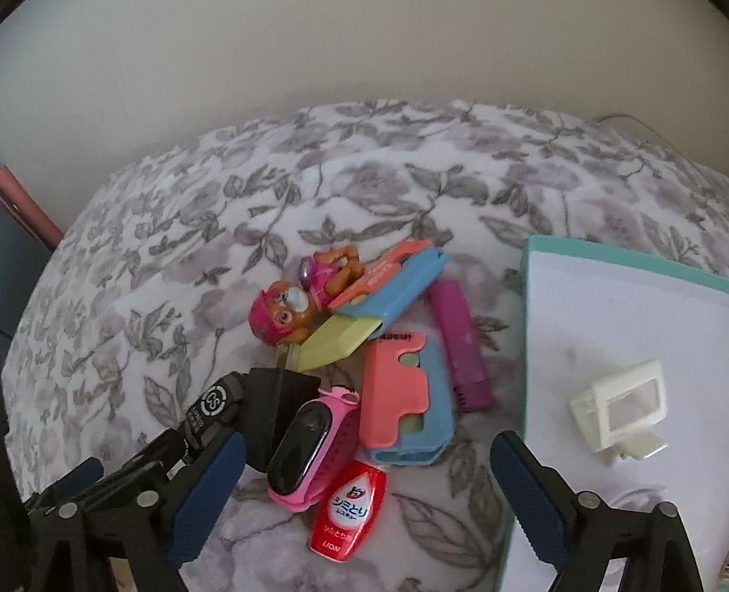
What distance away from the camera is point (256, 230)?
0.859 feet

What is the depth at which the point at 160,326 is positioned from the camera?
241 millimetres

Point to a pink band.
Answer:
[310,450]

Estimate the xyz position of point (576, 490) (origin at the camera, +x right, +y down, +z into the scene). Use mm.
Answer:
(113, 97, 119)

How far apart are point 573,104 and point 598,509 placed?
0.46 m

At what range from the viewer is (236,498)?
155mm

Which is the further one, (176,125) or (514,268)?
(176,125)

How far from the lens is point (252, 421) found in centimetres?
14.6

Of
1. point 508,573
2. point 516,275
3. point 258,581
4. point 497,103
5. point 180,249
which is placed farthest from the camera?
point 497,103

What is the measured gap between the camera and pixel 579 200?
219 mm

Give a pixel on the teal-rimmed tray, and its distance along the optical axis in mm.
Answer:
(557, 348), 163 mm

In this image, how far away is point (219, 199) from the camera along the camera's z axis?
325mm

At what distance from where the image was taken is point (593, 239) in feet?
0.66

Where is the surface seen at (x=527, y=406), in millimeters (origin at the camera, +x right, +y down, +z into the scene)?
(73, 48, 125)

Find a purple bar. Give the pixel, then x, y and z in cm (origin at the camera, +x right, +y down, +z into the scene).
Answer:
[462,351], at (5.4, 3.0, 17.0)

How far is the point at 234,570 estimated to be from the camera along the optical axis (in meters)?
0.13

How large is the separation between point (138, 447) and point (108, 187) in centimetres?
64.0

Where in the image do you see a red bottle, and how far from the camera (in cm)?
(349, 513), 12.7 cm

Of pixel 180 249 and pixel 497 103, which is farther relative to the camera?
pixel 497 103

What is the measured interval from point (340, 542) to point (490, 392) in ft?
0.35

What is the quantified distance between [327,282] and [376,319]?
0.05m
